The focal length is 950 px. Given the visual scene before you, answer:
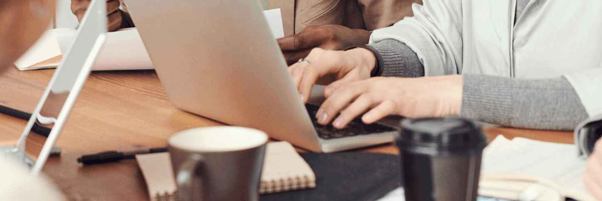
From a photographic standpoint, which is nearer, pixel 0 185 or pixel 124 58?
pixel 0 185

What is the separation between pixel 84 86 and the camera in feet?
5.23

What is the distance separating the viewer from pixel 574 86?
4.39ft

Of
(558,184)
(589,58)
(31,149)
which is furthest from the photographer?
(589,58)

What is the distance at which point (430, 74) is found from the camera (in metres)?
1.75

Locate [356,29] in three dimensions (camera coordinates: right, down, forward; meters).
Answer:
(0.11, -0.15, 2.00)

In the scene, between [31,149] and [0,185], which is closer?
[0,185]

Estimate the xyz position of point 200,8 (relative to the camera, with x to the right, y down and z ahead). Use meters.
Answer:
(-0.13, -0.11, 1.18)

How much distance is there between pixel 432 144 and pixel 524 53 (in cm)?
95

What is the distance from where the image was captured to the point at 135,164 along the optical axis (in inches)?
44.8

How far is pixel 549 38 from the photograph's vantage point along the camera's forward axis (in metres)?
1.66

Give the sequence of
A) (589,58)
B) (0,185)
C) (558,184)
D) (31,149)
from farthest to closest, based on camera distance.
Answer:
1. (589,58)
2. (31,149)
3. (558,184)
4. (0,185)

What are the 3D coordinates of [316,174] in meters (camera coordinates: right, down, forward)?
(0.02, 0.08, 1.06)

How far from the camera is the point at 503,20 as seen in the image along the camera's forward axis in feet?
5.61

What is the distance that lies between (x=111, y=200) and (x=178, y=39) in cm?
34

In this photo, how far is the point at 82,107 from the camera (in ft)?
4.71

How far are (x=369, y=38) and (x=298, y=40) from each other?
23 cm

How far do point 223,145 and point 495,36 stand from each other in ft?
3.17

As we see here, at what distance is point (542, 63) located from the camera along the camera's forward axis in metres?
1.68

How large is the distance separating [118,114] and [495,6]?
72 cm

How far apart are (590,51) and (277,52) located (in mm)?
743

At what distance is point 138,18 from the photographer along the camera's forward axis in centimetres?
135

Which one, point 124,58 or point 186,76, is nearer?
point 186,76
